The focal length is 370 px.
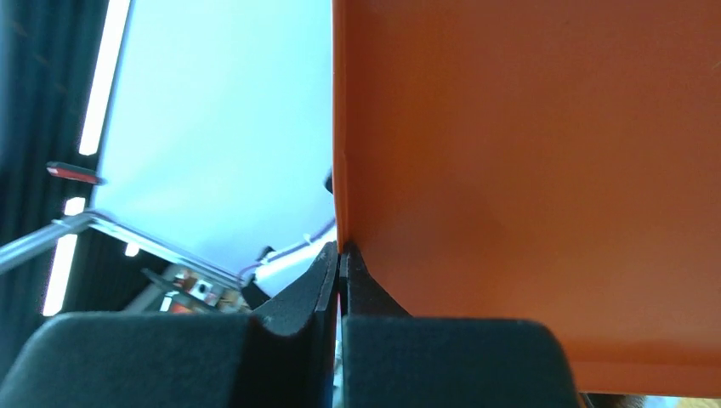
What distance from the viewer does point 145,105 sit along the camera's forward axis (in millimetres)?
823

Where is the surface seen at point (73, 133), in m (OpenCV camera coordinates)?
(-1.751, -0.425, 2.234)

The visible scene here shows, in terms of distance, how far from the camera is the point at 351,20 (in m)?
0.135

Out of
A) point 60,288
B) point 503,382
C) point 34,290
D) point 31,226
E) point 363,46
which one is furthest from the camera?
point 60,288

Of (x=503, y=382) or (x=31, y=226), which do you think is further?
(x=31, y=226)

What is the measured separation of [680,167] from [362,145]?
13.0 cm

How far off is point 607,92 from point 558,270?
0.077 m

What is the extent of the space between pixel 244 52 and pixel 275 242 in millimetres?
450

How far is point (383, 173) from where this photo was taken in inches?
6.07

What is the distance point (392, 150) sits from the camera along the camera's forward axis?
0.496 ft

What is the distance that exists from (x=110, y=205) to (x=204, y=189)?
0.886ft

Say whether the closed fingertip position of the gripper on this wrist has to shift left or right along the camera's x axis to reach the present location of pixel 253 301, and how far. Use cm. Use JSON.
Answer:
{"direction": "left", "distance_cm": 15.6}

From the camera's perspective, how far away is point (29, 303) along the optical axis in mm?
2665

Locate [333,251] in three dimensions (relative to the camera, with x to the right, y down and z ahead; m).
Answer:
(-0.008, 0.018, 0.130)

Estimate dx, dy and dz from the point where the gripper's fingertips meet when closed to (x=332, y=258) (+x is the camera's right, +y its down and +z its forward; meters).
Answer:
(-0.002, -0.001, -0.028)

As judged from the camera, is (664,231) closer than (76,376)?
No

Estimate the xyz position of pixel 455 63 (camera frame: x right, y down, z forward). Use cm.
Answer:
(3.7, -5.3, 13.9)

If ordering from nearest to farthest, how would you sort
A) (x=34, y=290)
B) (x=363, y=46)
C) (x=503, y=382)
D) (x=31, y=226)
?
1. (x=503, y=382)
2. (x=363, y=46)
3. (x=31, y=226)
4. (x=34, y=290)

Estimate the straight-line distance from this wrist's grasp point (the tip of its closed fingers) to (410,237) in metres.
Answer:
0.032

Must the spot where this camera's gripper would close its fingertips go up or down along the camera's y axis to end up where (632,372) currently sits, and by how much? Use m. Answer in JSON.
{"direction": "down", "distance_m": 0.062}

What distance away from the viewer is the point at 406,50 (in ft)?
0.453

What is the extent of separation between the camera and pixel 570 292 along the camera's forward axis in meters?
0.166

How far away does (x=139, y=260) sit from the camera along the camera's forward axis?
398.0 centimetres

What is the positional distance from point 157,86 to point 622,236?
895 millimetres

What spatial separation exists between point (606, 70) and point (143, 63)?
89.5 cm

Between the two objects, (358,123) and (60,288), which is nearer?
(358,123)

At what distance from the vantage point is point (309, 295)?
89 mm
